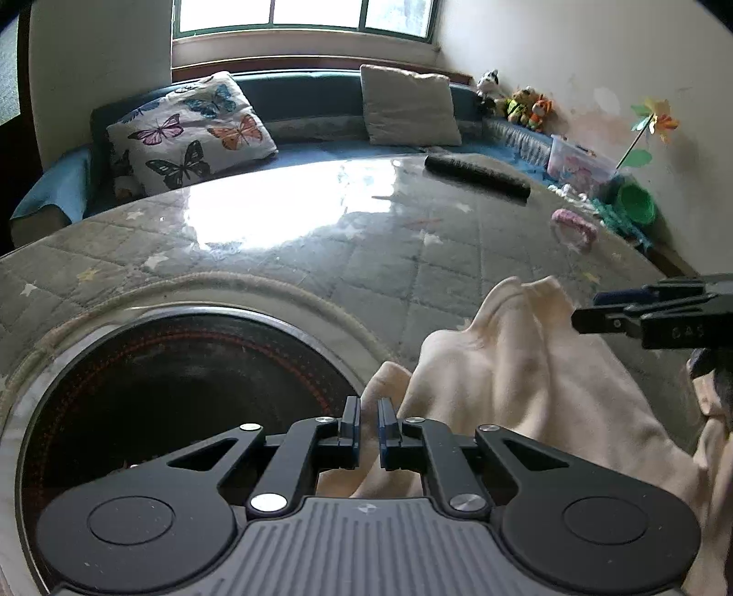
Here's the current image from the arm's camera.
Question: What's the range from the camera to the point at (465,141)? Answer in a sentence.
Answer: The camera's distance to the point at (465,141) comes out to 1.858 m.

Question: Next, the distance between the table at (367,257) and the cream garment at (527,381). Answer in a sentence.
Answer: The segment joining the table at (367,257) and the cream garment at (527,381) has a length of 0.164 m.

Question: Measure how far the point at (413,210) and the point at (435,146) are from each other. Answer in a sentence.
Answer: Taking depth into account, the point at (413,210) and the point at (435,146) are 1.627 m apart.

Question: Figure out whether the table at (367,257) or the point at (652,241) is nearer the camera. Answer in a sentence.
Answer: The nearer to the camera, of the point at (652,241) and the table at (367,257), is the table at (367,257).

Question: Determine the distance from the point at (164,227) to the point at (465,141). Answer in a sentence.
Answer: The actual distance between the point at (164,227) and the point at (465,141) is close to 2.046 m.

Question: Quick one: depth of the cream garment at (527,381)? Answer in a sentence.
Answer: The distance from the camera to the cream garment at (527,381) is 0.184 m.

